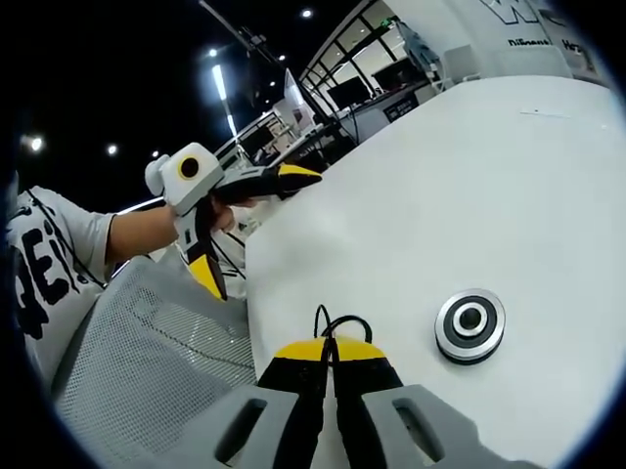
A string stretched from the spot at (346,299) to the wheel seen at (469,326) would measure 11.4 cm.
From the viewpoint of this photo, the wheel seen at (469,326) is 8.2 cm away.
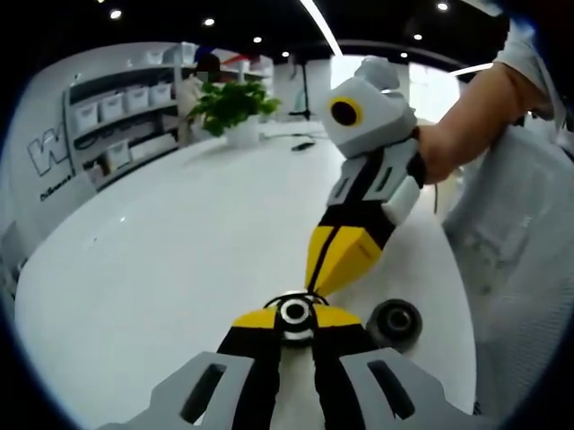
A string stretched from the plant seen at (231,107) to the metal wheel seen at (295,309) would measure 71.1 cm.
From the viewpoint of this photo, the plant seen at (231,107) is 59.8 cm away.
